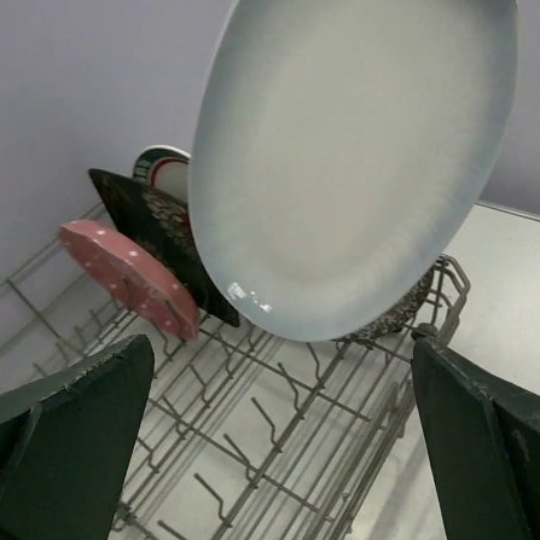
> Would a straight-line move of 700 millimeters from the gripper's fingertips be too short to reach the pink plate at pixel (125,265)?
no
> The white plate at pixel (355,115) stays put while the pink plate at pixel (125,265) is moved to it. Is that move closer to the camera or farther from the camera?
closer
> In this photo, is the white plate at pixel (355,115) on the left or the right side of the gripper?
right
